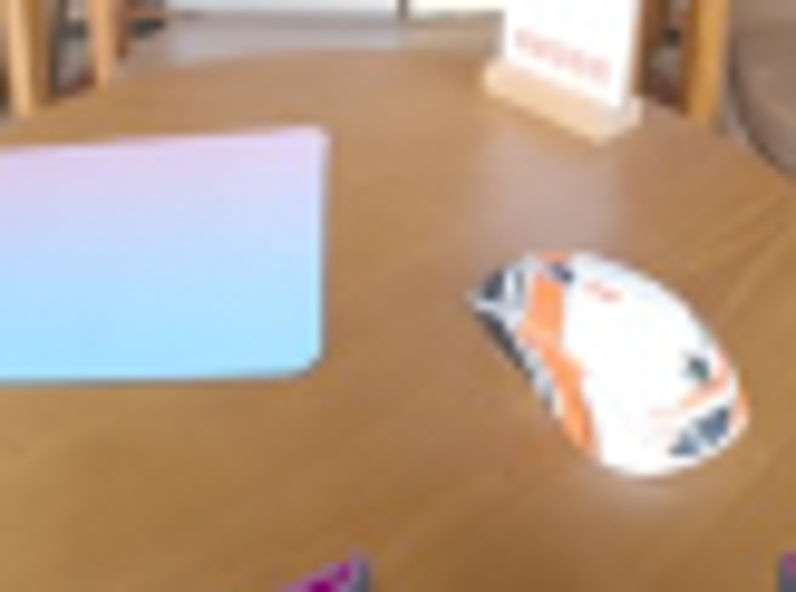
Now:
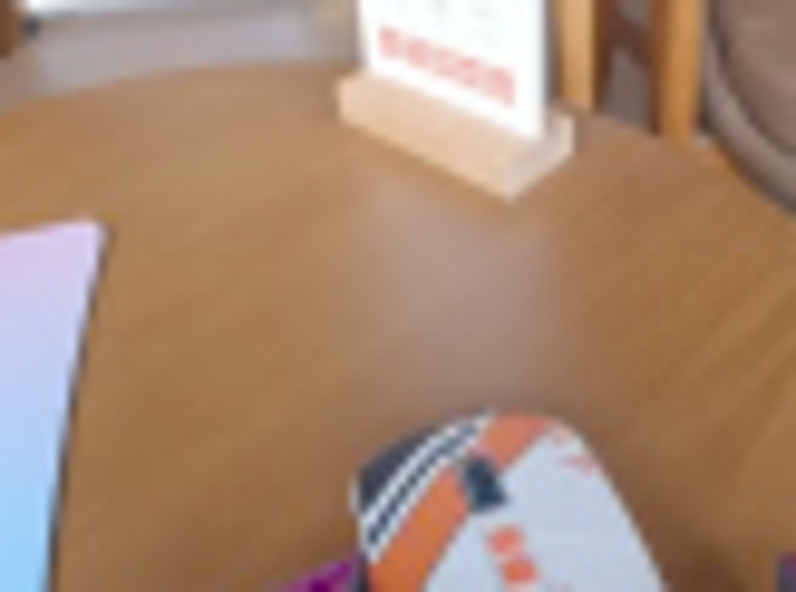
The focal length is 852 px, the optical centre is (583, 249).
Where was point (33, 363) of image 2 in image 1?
[287, 200]
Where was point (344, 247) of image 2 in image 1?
[494, 158]
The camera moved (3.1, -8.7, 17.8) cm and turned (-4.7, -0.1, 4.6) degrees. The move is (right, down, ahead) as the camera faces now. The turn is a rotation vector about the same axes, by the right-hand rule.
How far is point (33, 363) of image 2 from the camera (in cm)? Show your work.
Same point in image 1: (287, 200)
Lens distortion: too large to triangulate
Depth ≈ 24.4 cm
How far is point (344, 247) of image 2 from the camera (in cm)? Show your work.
Same point in image 1: (494, 158)
Lens distortion: small
With the camera's turn undone = (494, 158) rotated by (4.7, 0.1, -4.6) degrees = (485, 94)
Shift in y = 94 - 247 = -153 px
Pixels from centre = 94 - 249 = -155 px
Depth = (focal length · move down - pixels from centre · move ahead) / shift = (852 · (-8.7) - (-155) · 17.8) / (-153) = (-7412.4 - (-2759)) / (-153) = -4653.4 / (-153) = 30.4 cm
